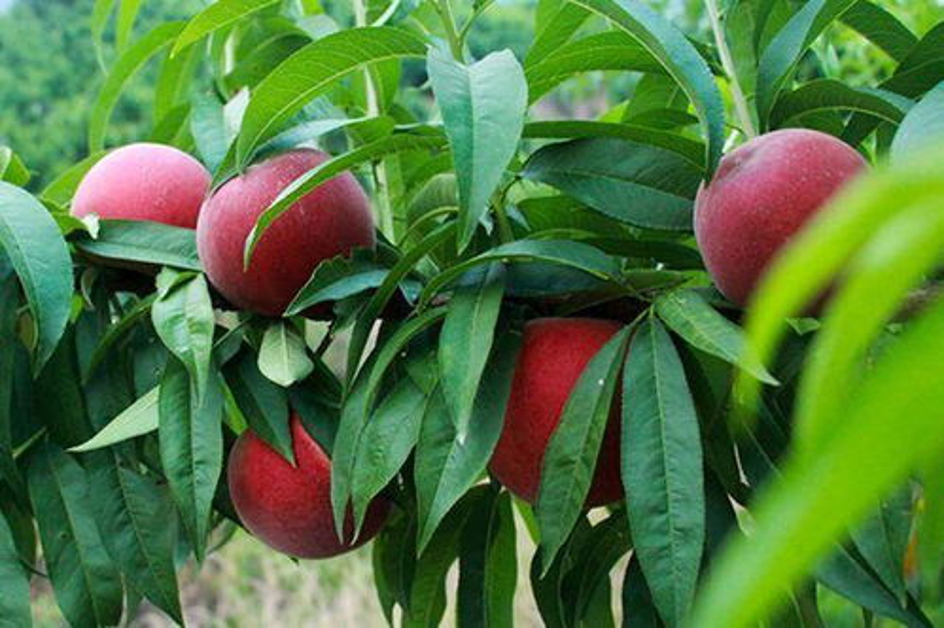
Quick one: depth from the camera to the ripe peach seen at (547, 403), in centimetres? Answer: The ripe peach seen at (547, 403) sits about 79.8 cm away.
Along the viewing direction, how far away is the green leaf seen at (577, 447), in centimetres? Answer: Roughly 75.7 cm.
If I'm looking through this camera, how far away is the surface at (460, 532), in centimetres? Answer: It's 90.7 cm away.
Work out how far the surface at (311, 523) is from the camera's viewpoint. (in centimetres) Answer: Approximately 88.1 cm.
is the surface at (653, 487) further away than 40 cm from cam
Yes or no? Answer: yes
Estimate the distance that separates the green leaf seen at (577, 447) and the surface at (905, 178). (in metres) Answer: Approximately 0.379 m.
